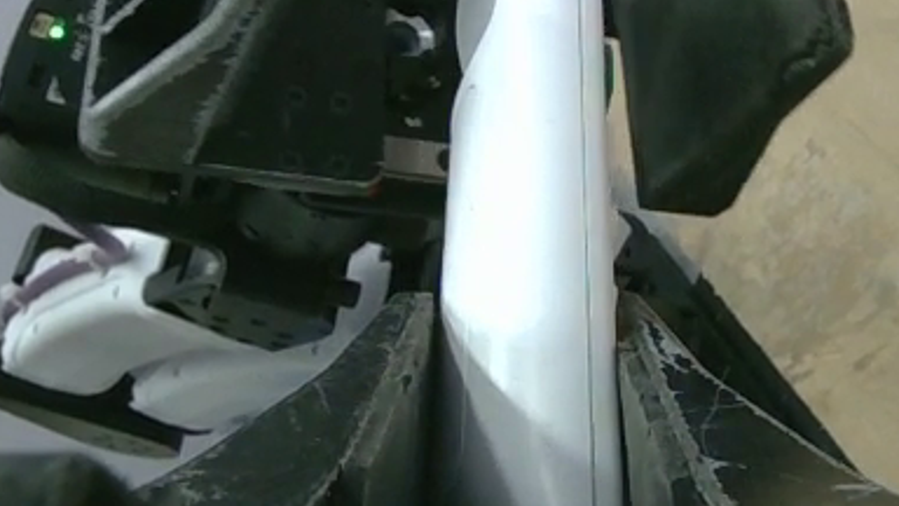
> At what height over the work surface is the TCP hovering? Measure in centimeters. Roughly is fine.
The tips are 21 cm up.
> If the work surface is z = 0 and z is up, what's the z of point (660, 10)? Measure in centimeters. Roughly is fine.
It's 17 cm up.
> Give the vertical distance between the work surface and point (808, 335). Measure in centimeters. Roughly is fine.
Its height is 0 cm.
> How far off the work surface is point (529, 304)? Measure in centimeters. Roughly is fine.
Its height is 22 cm.
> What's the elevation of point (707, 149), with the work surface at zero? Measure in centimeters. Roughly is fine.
Its height is 16 cm.
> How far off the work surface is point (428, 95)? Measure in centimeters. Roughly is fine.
It's 20 cm up.
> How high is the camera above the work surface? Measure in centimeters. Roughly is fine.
It's 26 cm up.
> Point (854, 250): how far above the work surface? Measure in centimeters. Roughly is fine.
It's 0 cm up.
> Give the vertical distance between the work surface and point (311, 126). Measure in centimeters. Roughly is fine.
It's 23 cm up.
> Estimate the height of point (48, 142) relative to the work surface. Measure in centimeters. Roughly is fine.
Its height is 28 cm.
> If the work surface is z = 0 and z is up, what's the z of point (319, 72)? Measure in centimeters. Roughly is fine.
It's 23 cm up.
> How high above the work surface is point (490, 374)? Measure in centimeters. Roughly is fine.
It's 22 cm up.
